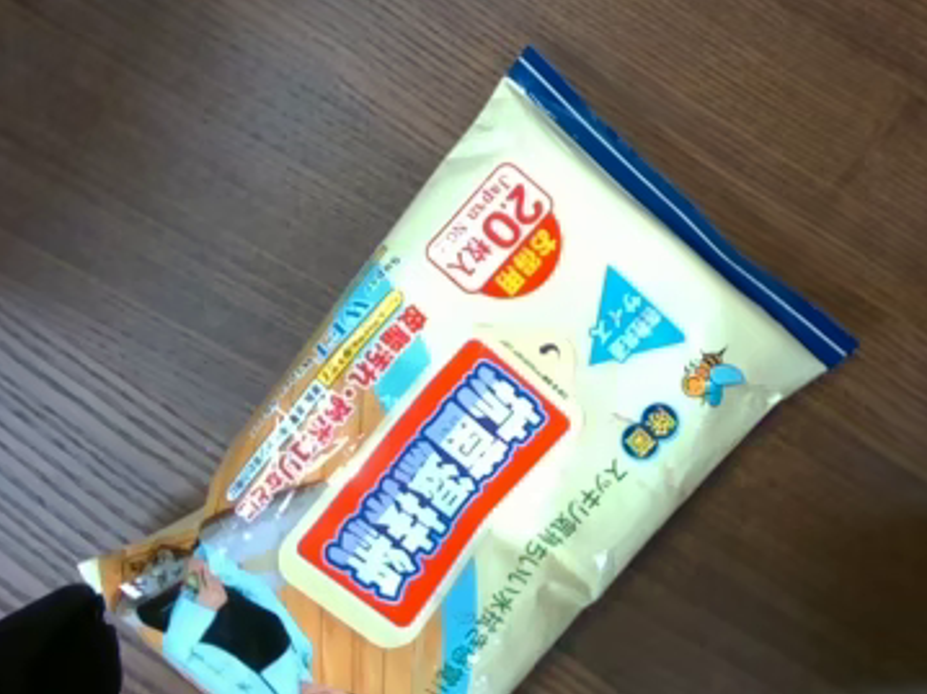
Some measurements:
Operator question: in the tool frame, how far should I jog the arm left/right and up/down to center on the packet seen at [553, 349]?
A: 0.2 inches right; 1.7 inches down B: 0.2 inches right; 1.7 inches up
A

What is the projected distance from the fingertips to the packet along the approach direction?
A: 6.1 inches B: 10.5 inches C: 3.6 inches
A

